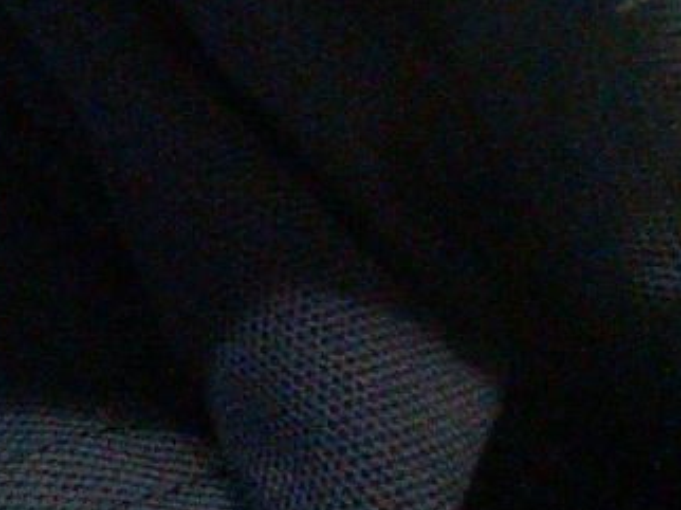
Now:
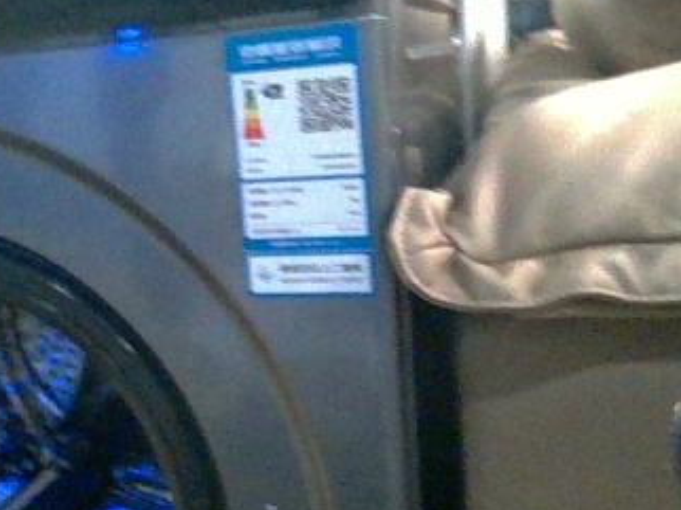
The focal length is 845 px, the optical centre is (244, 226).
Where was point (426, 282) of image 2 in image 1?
out of view
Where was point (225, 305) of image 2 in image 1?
out of view
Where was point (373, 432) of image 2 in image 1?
out of view
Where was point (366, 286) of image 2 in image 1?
out of view
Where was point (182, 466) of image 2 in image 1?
out of view
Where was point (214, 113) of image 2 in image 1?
out of view
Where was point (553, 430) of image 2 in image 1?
out of view
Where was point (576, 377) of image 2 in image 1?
out of view
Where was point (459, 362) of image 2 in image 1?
out of view
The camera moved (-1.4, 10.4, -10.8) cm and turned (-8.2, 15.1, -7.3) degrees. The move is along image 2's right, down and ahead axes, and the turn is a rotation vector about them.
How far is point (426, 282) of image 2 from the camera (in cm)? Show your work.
Match in image 1: out of view, so can't triangulate
Estimated depth ≈ 37.3 cm
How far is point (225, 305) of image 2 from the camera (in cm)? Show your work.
Match in image 1: out of view, so can't triangulate
Estimated depth ≈ 42.5 cm
